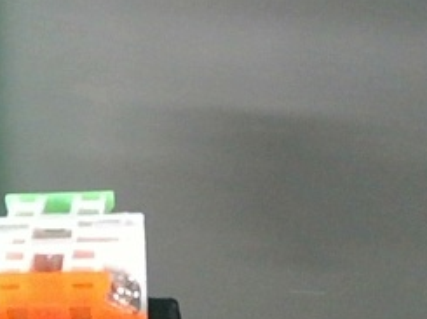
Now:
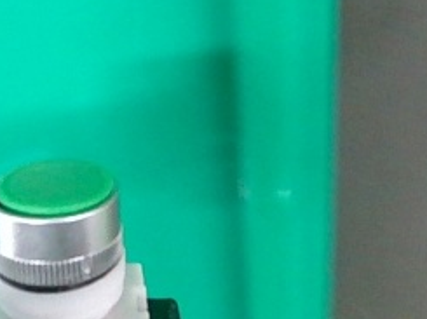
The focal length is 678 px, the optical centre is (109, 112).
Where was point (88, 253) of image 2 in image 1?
moved
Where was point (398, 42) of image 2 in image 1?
[30, 41]
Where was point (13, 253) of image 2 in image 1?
moved
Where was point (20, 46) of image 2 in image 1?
out of view
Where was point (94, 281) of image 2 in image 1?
moved
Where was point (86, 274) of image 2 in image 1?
moved
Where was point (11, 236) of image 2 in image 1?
moved
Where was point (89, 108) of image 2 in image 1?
out of view
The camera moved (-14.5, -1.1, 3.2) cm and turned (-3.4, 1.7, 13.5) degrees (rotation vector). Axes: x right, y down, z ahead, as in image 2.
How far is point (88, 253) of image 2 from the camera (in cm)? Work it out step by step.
In image 1: it moved, so can't triangulate
Depth by eye ≈ 13.0 cm
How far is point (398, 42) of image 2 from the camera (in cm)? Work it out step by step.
In image 1: (30, 41)
Lens distortion: small
With the camera's turn undone = (30, 41) rotated by (3.4, -1.7, -13.5) degrees = (-10, 23)
Disparity in x = -10 − 398 = -408 px
Pixels from centre = -10 − 109 = -119 px
Depth = (focal length × move right − pixels from centre × move ahead) ÷ disparity = (678 × (-14.5) − (-119) × 3.2) ÷ (-408) = (-9831 − (-380.8)) ÷ (-408) = -9450.2 ÷ (-408) = 23.2 cm
